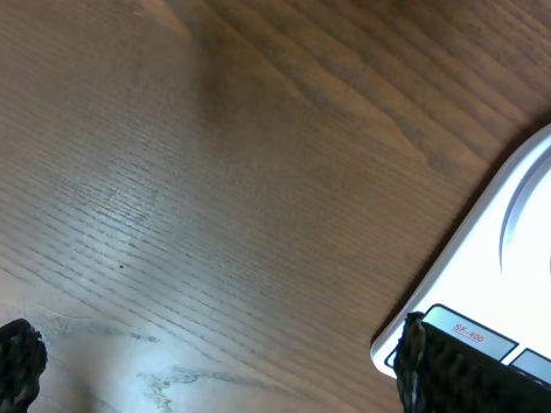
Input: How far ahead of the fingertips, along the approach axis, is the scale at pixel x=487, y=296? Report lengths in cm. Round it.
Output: Along the gripper's pointing direction, the scale at pixel x=487, y=296 lies ahead of the fingertips by 11 cm.
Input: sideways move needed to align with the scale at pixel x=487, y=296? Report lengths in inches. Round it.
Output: In the left-right direction, the scale at pixel x=487, y=296 is displaced from the claw by 6 in right.
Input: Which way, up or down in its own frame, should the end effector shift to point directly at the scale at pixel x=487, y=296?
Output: In the gripper frame, pointing straight at the scale at pixel x=487, y=296 requires the gripper to move down.
